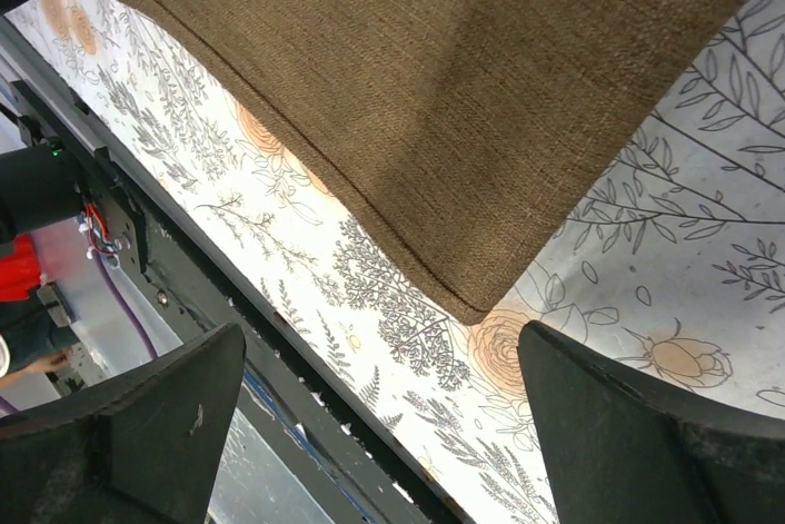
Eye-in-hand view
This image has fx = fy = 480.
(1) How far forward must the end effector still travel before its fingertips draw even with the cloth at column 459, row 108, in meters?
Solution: 0.044 meters
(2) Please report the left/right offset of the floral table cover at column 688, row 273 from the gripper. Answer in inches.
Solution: right by 3.1 inches
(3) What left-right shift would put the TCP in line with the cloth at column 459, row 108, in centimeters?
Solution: right by 2.3 centimeters
